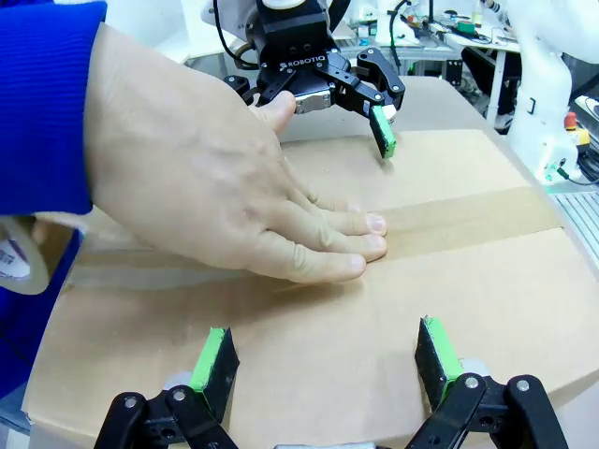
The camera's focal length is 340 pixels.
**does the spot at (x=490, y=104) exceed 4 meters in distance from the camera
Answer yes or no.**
No

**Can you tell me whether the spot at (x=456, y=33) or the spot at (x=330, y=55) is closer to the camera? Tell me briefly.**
That's the spot at (x=330, y=55).

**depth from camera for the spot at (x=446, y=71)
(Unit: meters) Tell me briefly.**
It's 1.423 meters away.

